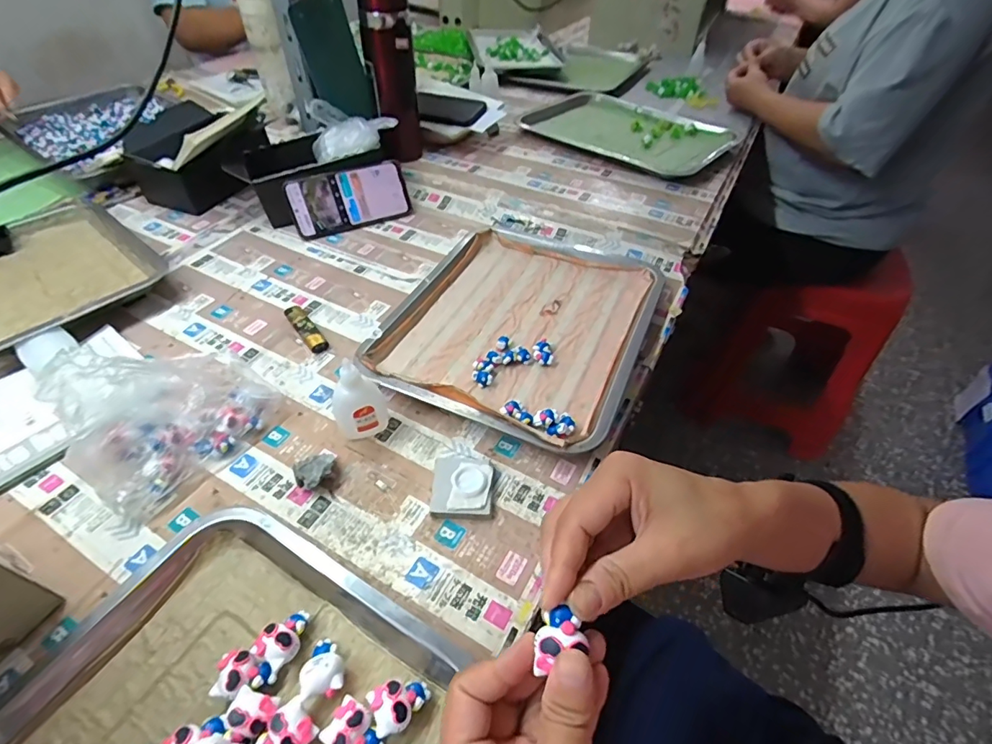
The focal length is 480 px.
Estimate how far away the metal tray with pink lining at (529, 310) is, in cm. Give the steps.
Opposite edges: (360, 346), (606, 438)
Real size parallel to the image plane ≈ 30.1 cm
Size in the image = sqrt((606 - 360)^2 + (438 - 346)^2) = 263 px
Depth = focal length * real size / size in the image = 480 * 30.1 / 263 = 54.9 cm
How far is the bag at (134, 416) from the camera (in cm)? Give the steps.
Opposite edges: (30, 339), (173, 497)
Real size parallel to the image plane ≈ 18.0 cm
Size in the image = sqrt((173 - 30)^2 + (497 - 339)^2) = 213 px
Depth = focal length * real size / size in the image = 480 * 18.0 / 213 = 40.6 cm
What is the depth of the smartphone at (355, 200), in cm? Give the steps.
Opposite edges: (291, 213), (405, 185)
Real size parallel to the image plane ≈ 17.0 cm
Size in the image = sqrt((405 - 291)^2 + (213 - 185)^2) = 117 px
Depth = focal length * real size / size in the image = 480 * 17.0 / 117 = 69.7 cm
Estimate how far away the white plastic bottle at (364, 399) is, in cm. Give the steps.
Opposite edges: (350, 361), (350, 439)
Real size parallel to the image plane ≈ 7.0 cm
Size in the image = 439 - 361 = 78 px
Depth = focal length * real size / size in the image = 480 * 7.0 / 78 = 43.1 cm
